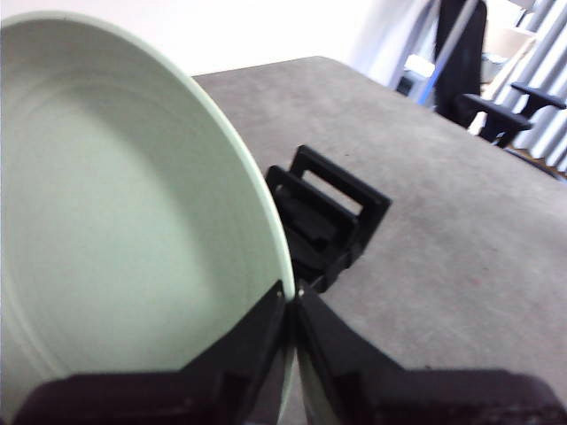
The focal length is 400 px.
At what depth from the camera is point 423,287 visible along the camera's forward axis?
445 mm

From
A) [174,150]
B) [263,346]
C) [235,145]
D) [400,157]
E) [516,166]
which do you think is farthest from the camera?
[516,166]

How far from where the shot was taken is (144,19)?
55.4 cm

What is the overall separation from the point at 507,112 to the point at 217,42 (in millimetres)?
978

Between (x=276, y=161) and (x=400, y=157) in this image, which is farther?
(x=400, y=157)

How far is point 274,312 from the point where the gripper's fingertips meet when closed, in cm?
2.8

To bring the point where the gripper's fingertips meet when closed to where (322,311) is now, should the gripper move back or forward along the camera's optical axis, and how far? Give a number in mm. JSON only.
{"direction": "back", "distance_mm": 27}

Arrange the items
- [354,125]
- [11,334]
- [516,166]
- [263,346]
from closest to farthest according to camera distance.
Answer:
[263,346] → [11,334] → [354,125] → [516,166]

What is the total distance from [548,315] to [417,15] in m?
1.181

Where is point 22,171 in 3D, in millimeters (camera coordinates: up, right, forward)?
(17, -107, 162)

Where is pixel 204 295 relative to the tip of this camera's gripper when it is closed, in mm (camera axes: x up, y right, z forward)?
(-6, -35, 30)

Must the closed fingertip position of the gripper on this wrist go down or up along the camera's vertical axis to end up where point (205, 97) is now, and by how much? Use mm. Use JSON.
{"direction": "up", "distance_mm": 62}

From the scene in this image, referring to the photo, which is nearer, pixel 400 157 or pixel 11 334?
pixel 11 334

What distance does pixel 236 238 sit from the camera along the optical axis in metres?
0.149

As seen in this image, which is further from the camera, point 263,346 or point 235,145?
point 235,145

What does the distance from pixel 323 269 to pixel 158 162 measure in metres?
0.260

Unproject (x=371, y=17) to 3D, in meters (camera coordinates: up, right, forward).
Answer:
(0.530, 0.220, 1.093)

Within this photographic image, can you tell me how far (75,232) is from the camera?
166 millimetres

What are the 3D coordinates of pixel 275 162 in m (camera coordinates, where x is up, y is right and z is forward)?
(0.070, -0.021, 0.556)

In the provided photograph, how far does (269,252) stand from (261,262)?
0.035 ft

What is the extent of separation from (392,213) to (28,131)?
0.453 meters

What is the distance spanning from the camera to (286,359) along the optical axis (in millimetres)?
119

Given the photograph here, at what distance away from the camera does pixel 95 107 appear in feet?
0.504

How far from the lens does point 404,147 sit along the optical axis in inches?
28.03

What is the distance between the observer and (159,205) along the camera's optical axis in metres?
0.160

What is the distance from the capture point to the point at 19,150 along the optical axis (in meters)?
0.160

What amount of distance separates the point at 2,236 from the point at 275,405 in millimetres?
139
